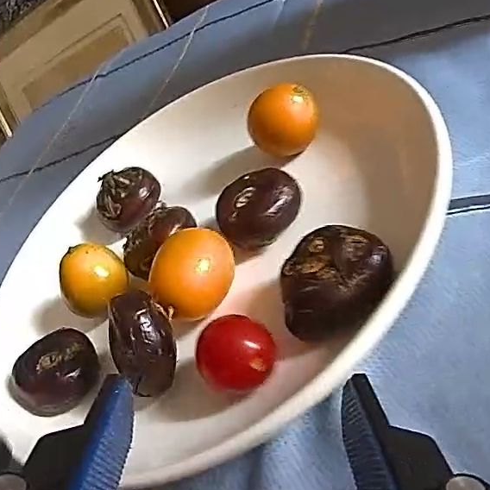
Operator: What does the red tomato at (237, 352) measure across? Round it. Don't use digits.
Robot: One inch
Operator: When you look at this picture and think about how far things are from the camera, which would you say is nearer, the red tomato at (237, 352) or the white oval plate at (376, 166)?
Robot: The red tomato
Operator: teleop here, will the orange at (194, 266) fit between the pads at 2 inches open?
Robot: Yep
